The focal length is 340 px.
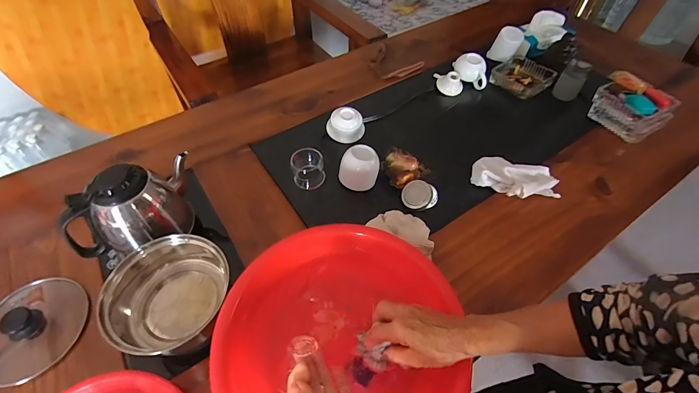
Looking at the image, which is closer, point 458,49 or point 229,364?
point 229,364

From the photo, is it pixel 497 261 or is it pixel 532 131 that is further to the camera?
pixel 532 131

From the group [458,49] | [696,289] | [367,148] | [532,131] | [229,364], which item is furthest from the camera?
[458,49]

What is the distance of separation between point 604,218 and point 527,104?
34.1 centimetres

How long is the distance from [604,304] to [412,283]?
214mm

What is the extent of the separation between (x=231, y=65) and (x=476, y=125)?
1.058 metres

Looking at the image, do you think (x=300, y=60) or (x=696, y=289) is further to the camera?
(x=300, y=60)

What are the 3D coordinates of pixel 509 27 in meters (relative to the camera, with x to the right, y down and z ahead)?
(0.412, -0.435, 0.880)

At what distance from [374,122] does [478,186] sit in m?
0.275

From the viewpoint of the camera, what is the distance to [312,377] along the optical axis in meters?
0.365

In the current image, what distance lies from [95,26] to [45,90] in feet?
1.082

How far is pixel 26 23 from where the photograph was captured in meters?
1.167

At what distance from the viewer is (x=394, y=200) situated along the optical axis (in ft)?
2.131

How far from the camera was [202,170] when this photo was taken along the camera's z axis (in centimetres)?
68.5

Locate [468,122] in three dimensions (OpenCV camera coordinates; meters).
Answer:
(0.297, -0.185, 0.851)

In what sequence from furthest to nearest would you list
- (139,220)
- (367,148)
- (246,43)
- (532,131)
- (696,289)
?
(246,43) → (532,131) → (367,148) → (139,220) → (696,289)

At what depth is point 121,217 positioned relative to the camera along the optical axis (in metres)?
0.512

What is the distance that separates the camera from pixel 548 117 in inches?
32.87

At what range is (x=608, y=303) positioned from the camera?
0.339 m

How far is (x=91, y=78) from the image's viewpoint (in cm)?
136.8

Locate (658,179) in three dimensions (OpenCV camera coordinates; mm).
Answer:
(632, -34, 699)

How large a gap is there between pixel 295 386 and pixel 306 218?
31.4 centimetres

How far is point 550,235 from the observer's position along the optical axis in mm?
603
